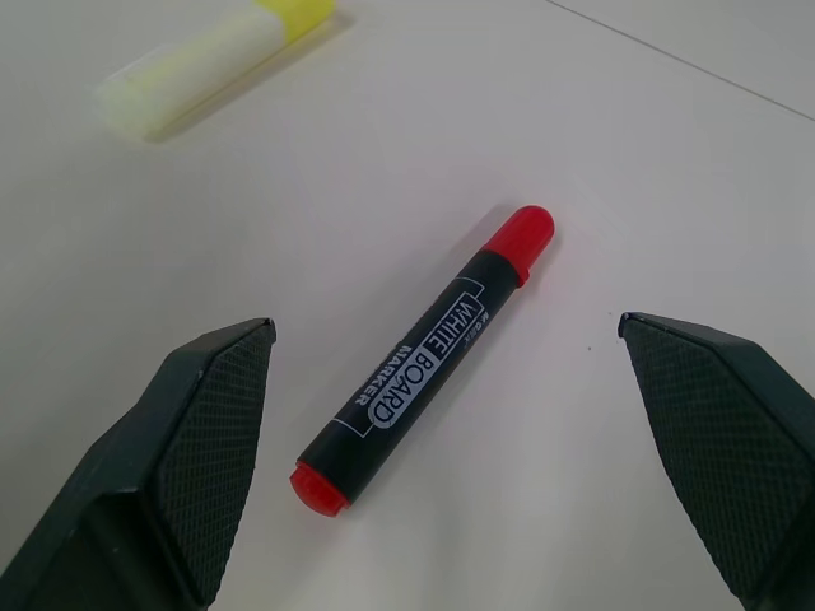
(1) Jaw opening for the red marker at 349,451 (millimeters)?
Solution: 18 mm.
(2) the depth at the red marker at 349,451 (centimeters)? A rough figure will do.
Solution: 14 cm.
